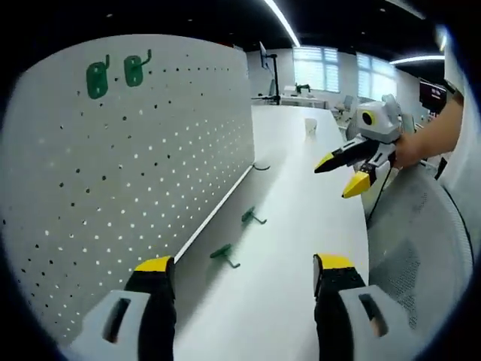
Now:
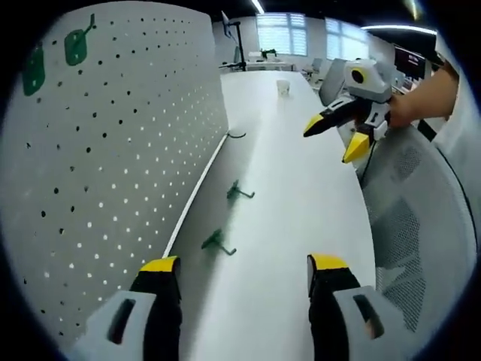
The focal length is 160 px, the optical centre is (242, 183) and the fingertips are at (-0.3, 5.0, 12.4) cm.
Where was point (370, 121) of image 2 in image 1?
[373, 161]
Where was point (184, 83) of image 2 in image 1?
[219, 115]
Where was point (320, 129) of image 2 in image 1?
[331, 167]
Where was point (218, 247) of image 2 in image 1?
[225, 259]
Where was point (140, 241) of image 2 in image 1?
[150, 249]
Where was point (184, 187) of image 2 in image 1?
[206, 205]
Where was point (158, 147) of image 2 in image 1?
[190, 167]
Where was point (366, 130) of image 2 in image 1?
[368, 169]
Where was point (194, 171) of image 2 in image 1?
[217, 193]
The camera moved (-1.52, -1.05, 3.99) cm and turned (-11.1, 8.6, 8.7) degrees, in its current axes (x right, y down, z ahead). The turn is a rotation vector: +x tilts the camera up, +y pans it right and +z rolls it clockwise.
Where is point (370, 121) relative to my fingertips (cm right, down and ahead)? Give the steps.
Same point in image 1: (373, 161)
Lens distortion: too large to triangulate
Depth ≈ 15.5 cm
Right of the camera ≈ 17.7 cm
Down from the camera ≈ -8.6 cm
From the fingertips = (right, down, depth) - fingertips = (17.7, -8.6, 15.5) - (-0.3, 5.0, 12.4) = (18.0, -13.6, 3.1) cm
Between the fingers? no
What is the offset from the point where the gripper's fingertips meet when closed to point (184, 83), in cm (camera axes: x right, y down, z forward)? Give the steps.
Same point in image 1: (219, 115)
Lens distortion: too large to triangulate
Depth ≈ 22.6 cm
Right of the camera ≈ -10.2 cm
Down from the camera ≈ -17.5 cm
From the fingertips = (right, down, depth) - fingertips = (-10.2, -17.5, 22.6) - (-0.3, 5.0, 12.4) = (-9.9, -22.5, 10.2) cm
Between the fingers? no
